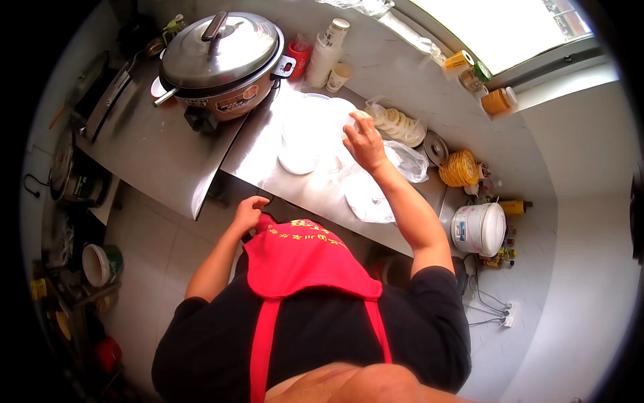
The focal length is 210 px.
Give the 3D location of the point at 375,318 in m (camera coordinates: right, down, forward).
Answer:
(0.053, 0.134, 0.232)

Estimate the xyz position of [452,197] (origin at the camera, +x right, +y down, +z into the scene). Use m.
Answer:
(0.670, -0.086, 1.020)

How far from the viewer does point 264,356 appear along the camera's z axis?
0.526ft

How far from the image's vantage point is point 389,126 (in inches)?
31.77

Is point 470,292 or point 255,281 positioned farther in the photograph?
point 470,292

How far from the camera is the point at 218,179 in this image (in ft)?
3.88

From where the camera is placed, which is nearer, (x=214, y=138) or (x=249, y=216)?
(x=249, y=216)

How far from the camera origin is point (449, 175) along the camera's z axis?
896mm

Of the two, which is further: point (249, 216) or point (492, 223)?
point (492, 223)

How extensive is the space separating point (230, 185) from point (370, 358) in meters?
1.33

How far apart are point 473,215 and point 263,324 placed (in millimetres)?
1042

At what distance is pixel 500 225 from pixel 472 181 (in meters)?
0.27

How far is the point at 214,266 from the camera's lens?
15.72 inches

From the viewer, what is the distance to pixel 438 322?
22.3cm

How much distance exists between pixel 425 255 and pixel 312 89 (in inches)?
33.51

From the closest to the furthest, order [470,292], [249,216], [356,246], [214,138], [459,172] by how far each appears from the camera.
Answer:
1. [249,216]
2. [214,138]
3. [459,172]
4. [470,292]
5. [356,246]

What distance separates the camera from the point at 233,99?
503 mm

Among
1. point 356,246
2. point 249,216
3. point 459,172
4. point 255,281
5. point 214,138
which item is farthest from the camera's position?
point 356,246

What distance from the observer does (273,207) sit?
1.25m

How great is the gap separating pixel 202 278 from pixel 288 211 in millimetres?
883

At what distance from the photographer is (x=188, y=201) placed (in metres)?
0.68

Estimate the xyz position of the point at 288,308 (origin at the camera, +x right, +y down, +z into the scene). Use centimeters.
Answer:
(-5.4, 11.5, 22.5)

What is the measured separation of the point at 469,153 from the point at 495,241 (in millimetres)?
469
